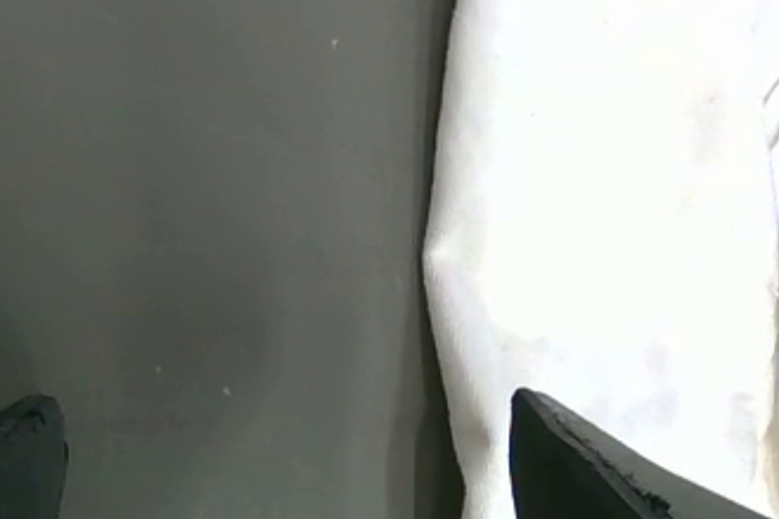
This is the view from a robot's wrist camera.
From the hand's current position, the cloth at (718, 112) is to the right.
